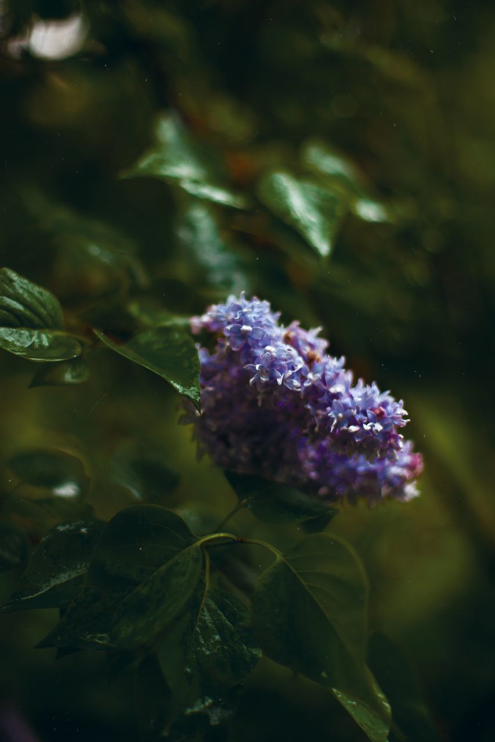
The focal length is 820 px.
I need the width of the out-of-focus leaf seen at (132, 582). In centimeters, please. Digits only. 4.8
